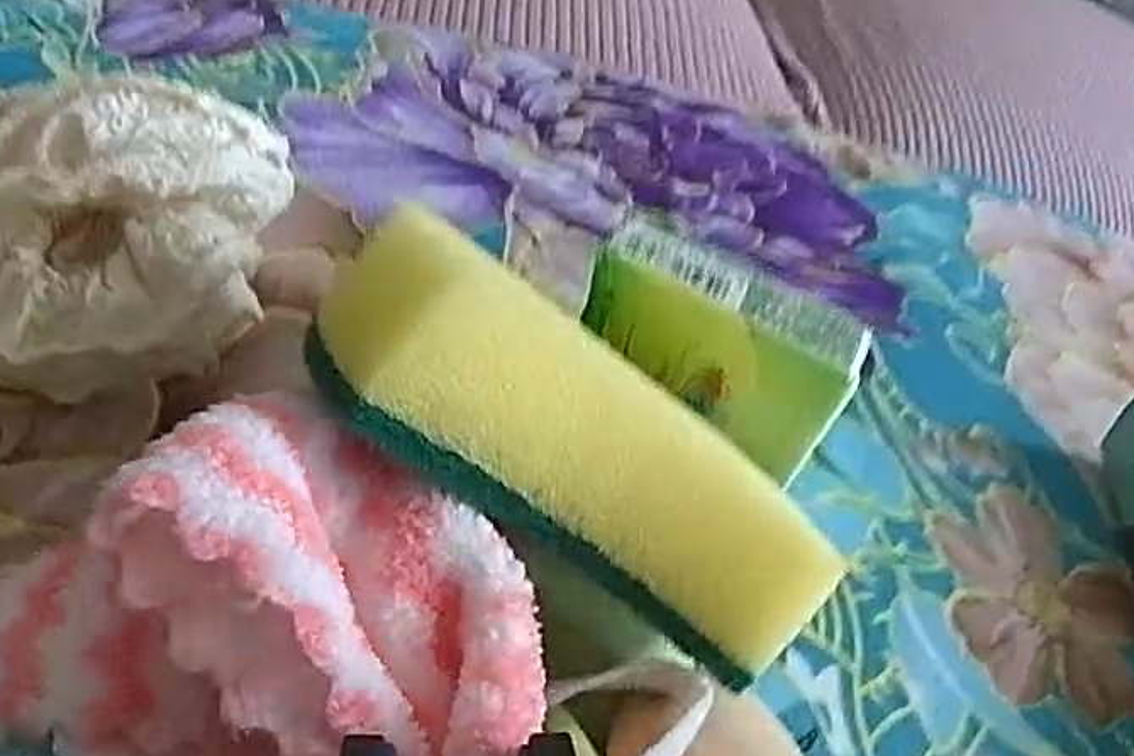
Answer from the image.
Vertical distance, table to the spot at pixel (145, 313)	2.3 centimetres
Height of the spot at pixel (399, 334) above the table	7.6 centimetres
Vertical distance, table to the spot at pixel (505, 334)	7.7 centimetres
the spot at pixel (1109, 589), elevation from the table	0.0 centimetres
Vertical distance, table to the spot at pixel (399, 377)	7.2 centimetres
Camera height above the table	17.9 centimetres
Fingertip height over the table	5.6 centimetres
